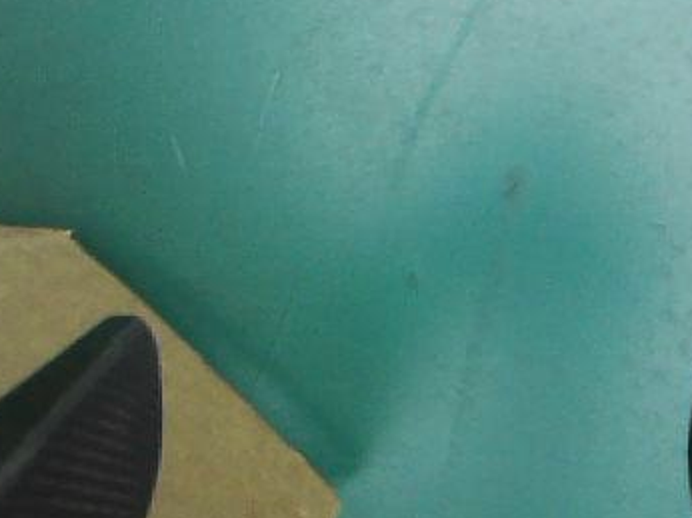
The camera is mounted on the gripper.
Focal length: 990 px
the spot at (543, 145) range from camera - 264 mm.
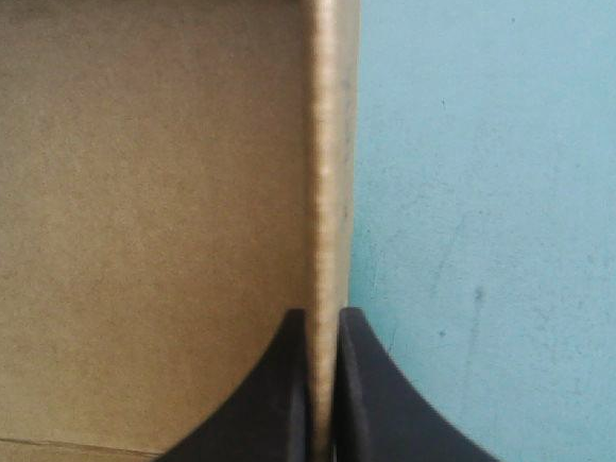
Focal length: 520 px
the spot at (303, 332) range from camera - 106 mm.
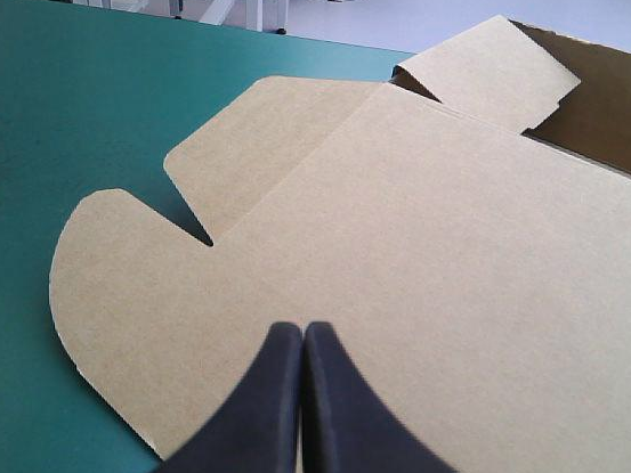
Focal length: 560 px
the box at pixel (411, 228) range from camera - 334 mm.
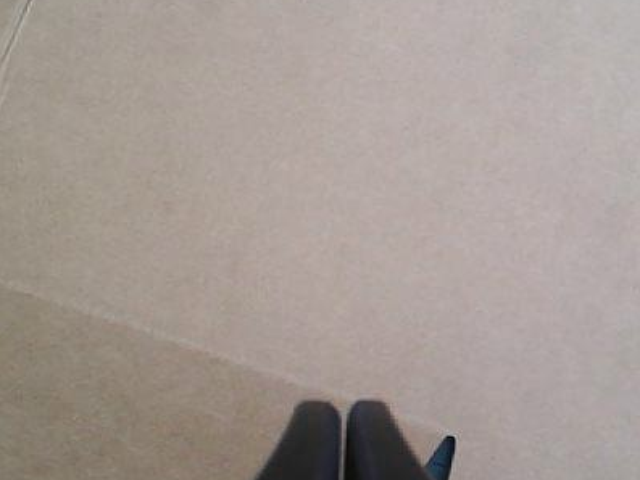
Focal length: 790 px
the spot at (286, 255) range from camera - 248 mm.
